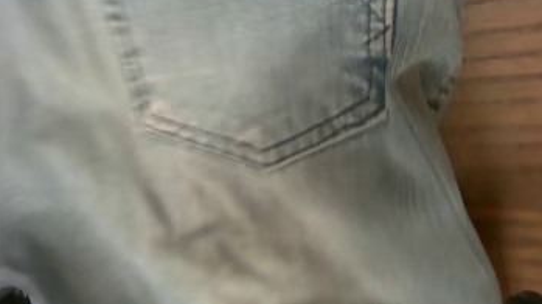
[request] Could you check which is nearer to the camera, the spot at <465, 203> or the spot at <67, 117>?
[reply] spot at <465, 203>
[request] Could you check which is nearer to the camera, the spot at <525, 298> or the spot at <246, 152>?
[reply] spot at <525, 298>
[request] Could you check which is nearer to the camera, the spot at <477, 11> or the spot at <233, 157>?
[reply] spot at <477, 11>
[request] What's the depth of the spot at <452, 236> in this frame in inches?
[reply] 8.1
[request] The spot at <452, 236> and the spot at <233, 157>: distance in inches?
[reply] 3.9
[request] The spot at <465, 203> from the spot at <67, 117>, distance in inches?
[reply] 7.4
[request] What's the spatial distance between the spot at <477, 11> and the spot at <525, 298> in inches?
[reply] 5.2
